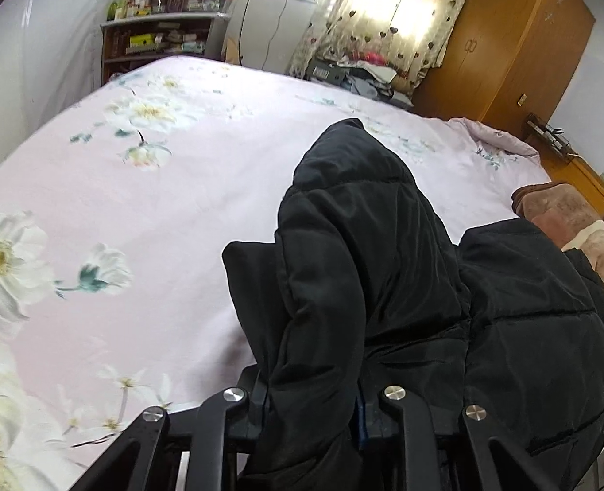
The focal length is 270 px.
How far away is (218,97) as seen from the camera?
1.903 ft

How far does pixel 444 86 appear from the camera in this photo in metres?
1.391

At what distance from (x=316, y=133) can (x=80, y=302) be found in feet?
1.788

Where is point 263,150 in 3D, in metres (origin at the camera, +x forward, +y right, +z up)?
(0.453, -0.068, 0.165)

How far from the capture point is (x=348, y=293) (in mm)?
88

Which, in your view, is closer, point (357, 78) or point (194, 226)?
point (194, 226)

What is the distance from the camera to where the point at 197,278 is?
0.253m

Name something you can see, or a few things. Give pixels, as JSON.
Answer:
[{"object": "black puffer jacket", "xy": [383, 267]}]

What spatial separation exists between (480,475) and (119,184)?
40.3cm

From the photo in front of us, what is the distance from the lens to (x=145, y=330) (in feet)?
0.653

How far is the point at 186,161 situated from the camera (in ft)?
1.208

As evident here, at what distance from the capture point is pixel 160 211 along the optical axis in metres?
0.291

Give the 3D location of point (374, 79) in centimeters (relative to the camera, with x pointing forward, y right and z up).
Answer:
(140.2, 42.6, 102.4)

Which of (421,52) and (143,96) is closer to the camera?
(143,96)

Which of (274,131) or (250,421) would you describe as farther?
(274,131)

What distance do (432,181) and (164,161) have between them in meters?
0.577

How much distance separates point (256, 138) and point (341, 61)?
142.3 cm

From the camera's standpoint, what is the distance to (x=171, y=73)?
0.619 meters
